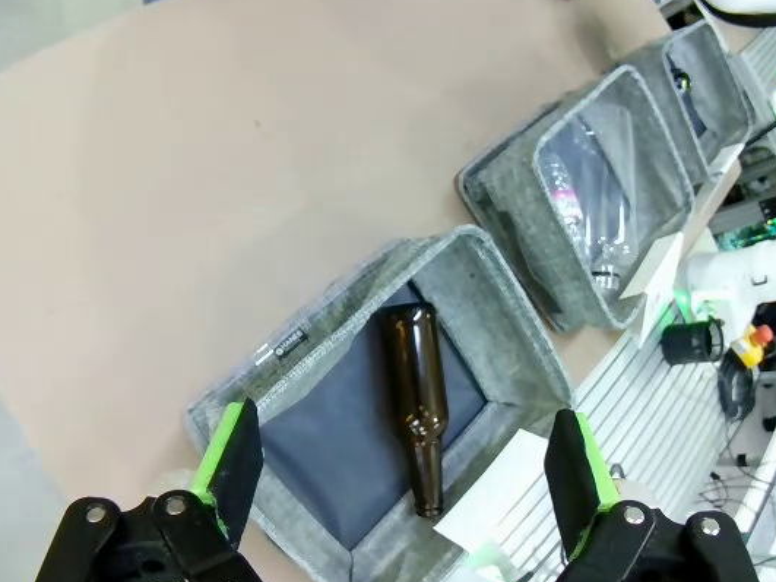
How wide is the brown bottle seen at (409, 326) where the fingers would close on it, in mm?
49 millimeters.

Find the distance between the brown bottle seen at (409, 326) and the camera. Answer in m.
0.463 meters.

